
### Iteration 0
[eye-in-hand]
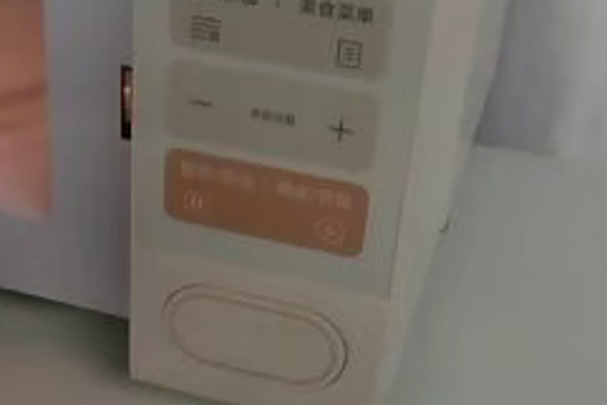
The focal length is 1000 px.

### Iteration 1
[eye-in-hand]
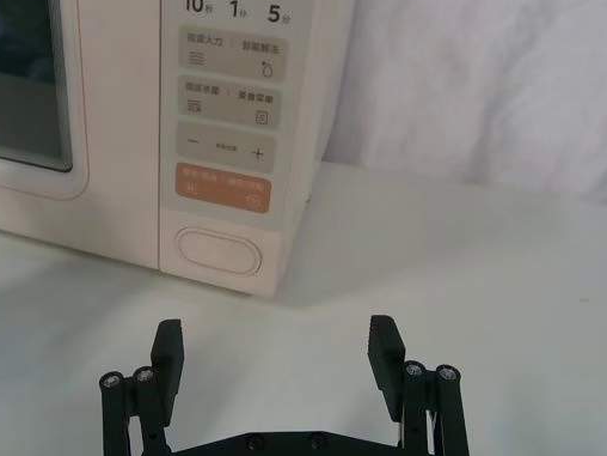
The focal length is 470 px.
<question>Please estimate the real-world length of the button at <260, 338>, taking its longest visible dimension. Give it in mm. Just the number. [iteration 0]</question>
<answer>56</answer>
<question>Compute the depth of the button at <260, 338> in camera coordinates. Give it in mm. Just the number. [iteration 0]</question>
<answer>295</answer>
